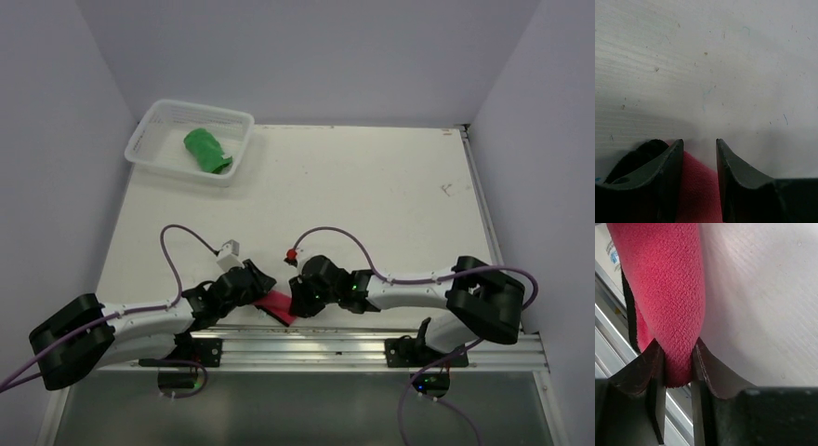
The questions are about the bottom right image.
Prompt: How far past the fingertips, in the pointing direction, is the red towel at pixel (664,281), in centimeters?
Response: 1 centimeter.

